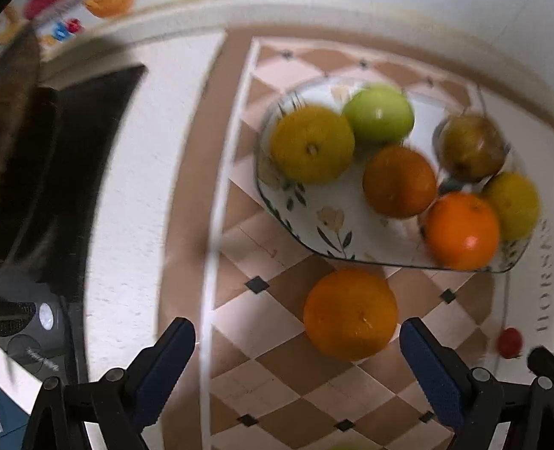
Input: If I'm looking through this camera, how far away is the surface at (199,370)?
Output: 0.182 m
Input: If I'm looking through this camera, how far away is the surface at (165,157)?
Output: 0.222 m
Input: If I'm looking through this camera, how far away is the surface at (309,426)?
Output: 0.168 m
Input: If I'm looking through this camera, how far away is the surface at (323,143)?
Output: 0.149 m
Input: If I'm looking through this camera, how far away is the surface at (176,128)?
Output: 0.228 m
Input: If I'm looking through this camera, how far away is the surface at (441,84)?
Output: 0.233 m
